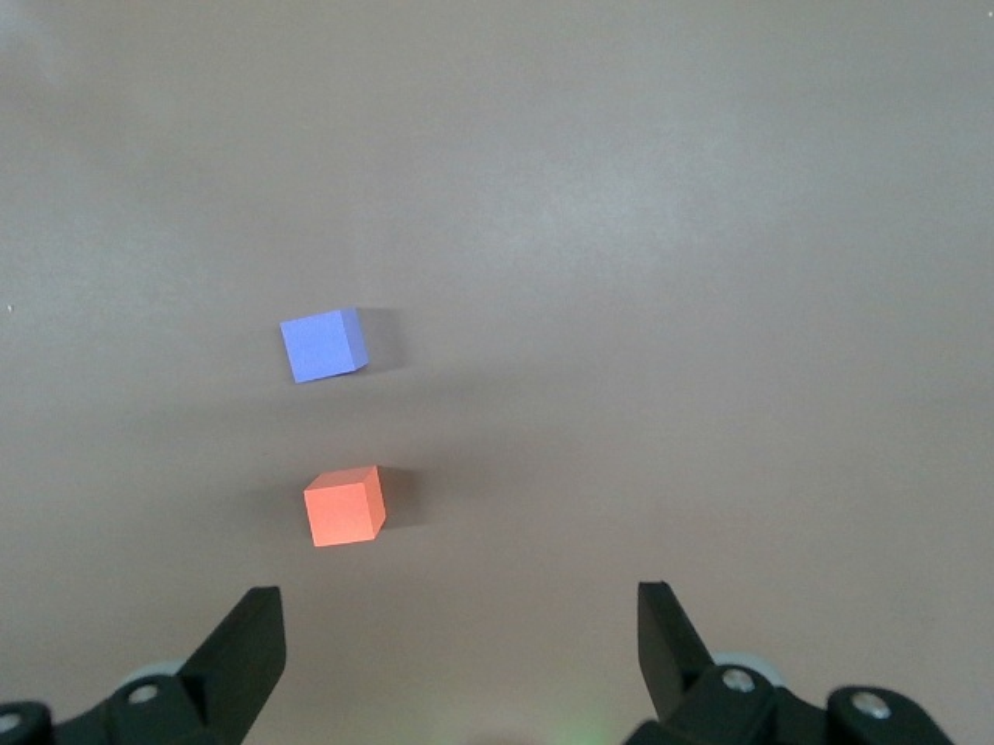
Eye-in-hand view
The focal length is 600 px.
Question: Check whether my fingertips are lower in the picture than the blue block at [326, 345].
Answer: yes

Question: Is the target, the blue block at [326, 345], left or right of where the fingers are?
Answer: left

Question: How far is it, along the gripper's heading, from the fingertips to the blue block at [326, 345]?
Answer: approx. 41.7 cm

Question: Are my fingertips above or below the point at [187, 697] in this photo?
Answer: above

